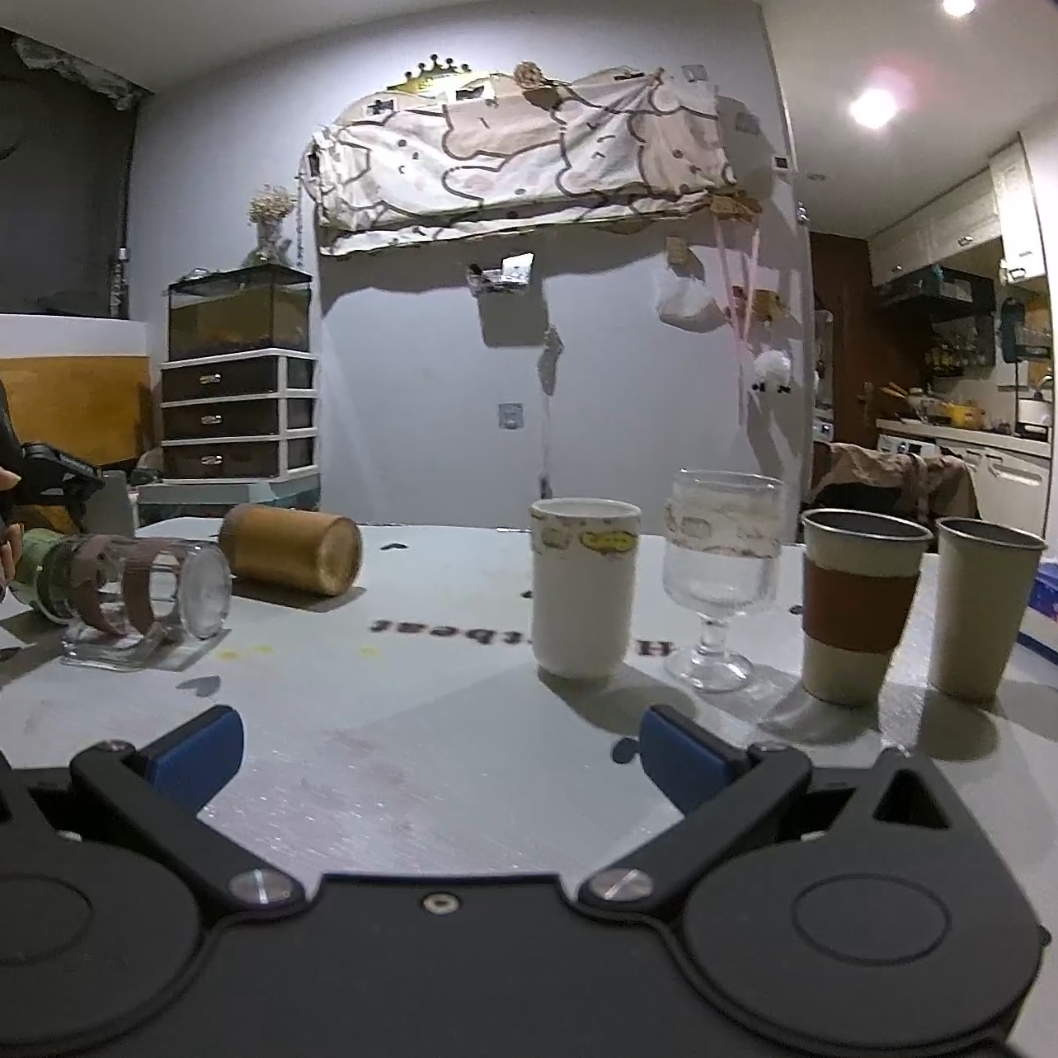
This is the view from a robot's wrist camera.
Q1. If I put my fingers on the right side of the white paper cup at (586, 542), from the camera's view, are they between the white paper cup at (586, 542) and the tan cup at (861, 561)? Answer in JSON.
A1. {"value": "yes"}

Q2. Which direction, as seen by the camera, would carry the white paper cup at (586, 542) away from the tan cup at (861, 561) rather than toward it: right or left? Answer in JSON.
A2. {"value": "left"}

